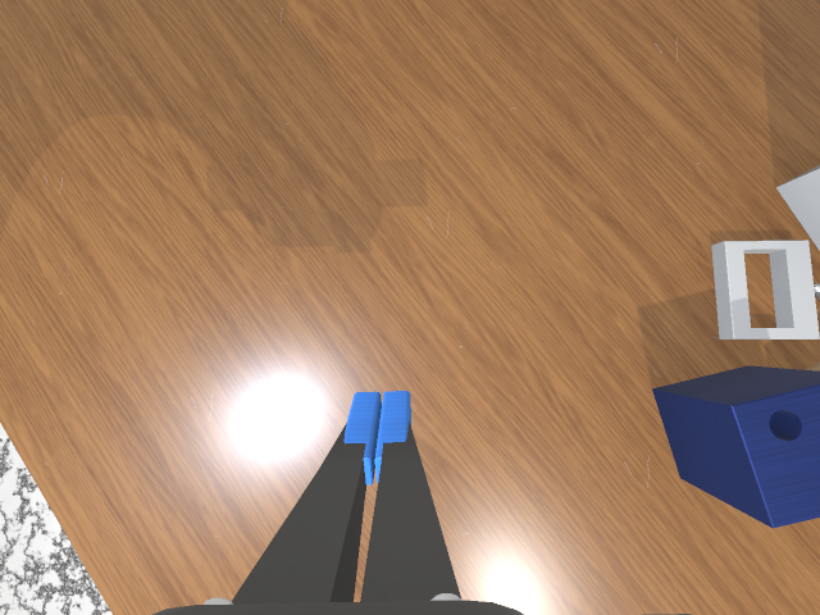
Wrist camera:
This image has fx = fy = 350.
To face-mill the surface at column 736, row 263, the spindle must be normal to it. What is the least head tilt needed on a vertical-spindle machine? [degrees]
0 deg.
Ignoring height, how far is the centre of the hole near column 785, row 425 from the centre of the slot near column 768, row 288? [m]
0.083 metres.
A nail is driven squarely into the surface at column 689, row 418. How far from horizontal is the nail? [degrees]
0 deg.
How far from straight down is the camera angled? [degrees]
6 deg.
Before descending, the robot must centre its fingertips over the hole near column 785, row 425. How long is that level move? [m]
0.182 metres.
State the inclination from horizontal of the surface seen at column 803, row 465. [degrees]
0 deg.
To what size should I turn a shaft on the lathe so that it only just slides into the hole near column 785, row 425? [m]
0.014 metres.
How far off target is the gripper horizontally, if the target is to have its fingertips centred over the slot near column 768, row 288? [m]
0.232 metres.
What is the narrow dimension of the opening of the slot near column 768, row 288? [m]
0.025 metres.
